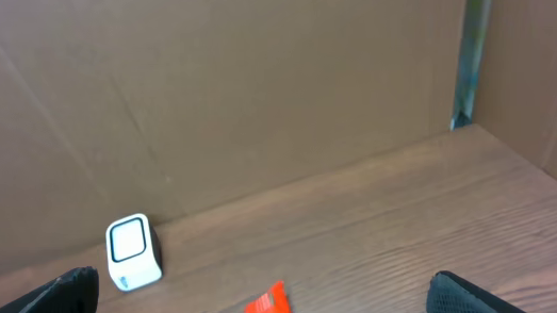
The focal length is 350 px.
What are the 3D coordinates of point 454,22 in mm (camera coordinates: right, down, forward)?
(334, -255, 671)

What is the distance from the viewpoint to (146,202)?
762 mm

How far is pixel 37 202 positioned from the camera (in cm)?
70.2

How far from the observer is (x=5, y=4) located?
0.493m

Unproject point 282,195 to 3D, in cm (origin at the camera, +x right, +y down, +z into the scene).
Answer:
(0.9, 8.9, 79.3)

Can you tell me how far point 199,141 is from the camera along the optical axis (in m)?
0.701

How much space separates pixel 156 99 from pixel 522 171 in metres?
0.722

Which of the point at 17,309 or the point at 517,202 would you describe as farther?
the point at 517,202

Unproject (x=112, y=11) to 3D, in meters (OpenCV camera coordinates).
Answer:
(-0.261, -0.228, 0.531)

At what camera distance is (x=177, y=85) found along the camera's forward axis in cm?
62.4

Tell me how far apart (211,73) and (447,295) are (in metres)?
0.592

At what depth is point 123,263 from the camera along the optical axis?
0.651 metres

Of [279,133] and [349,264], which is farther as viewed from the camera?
[279,133]

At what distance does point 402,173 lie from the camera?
2.506ft

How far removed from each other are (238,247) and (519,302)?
1.560ft

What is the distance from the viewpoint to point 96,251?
0.782 meters

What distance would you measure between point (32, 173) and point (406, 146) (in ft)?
2.658

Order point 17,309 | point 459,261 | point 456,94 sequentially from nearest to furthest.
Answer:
point 17,309
point 459,261
point 456,94

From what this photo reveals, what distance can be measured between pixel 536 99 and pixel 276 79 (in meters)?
0.473

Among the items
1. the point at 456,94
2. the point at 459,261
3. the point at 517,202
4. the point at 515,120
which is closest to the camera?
the point at 459,261

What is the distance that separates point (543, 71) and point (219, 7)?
0.560m

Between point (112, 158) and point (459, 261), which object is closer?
point (459, 261)

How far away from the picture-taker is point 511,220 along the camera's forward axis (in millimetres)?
617
